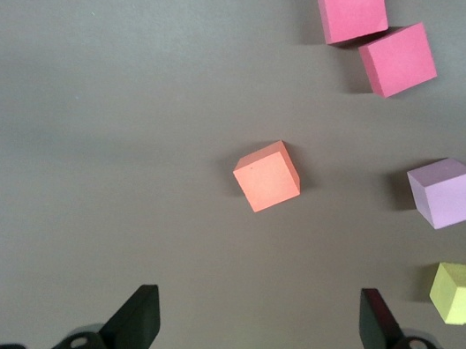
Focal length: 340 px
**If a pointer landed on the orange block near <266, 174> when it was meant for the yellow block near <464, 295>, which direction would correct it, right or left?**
Right.

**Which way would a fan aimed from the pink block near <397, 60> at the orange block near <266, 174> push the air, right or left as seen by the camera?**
Left.

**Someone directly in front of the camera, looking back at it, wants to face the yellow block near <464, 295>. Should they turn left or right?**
Left.

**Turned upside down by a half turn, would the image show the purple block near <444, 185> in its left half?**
Yes.

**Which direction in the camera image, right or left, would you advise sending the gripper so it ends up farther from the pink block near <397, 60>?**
Left.

